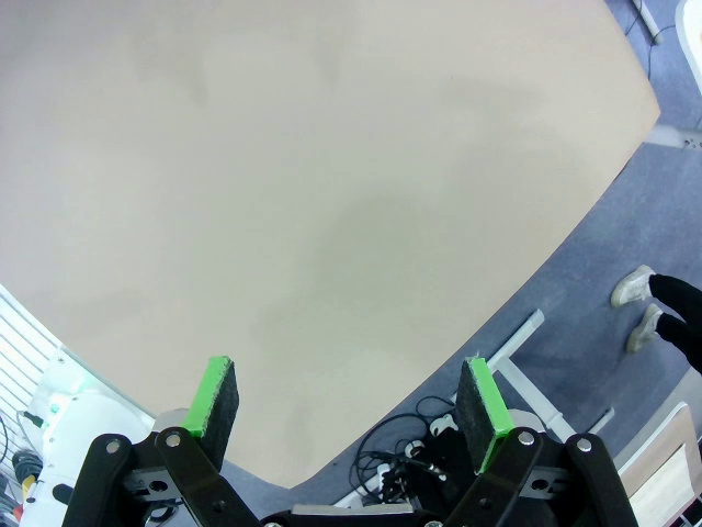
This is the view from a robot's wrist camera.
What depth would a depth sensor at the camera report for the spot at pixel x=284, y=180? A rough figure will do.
I'd say 11 inches.

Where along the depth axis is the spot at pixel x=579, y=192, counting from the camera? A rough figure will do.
Roughly 13 inches from the viewpoint.

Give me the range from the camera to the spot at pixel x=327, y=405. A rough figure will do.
About 14 inches.

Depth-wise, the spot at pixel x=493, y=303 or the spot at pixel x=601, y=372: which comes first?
The spot at pixel x=493, y=303, it seems.

